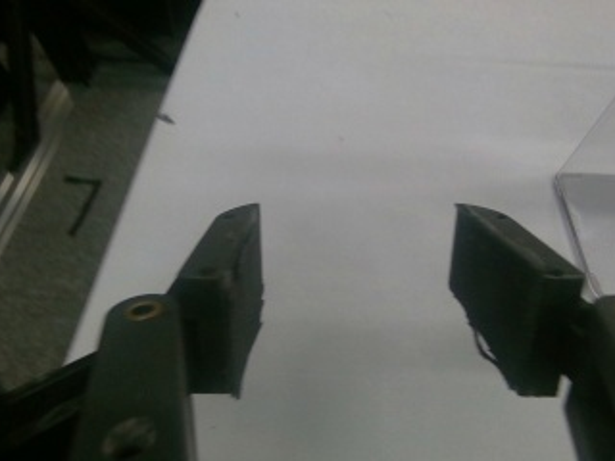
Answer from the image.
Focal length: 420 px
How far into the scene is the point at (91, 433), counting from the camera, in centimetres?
4.8

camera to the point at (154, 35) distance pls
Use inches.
49.7

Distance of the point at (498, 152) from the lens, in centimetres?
17.6

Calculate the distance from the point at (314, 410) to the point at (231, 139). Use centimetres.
11.3

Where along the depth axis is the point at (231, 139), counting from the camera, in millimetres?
178

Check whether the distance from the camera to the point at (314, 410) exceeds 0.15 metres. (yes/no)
No.

